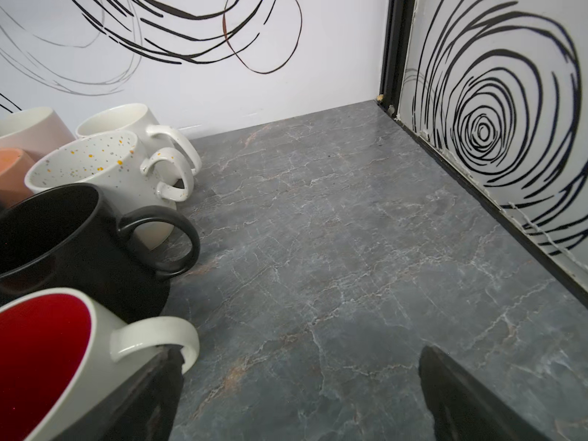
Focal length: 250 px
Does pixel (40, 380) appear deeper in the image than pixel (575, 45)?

Nope

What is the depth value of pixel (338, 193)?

~11.2 inches

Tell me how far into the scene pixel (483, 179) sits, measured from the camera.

~12.3 inches

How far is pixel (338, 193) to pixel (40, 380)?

~10.9 inches

